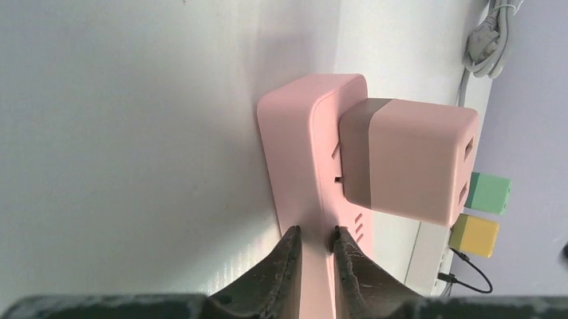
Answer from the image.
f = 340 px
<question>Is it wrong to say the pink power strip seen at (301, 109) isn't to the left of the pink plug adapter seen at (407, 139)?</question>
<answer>Yes.</answer>
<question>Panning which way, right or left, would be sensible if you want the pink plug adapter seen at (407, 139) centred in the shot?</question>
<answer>Right.</answer>
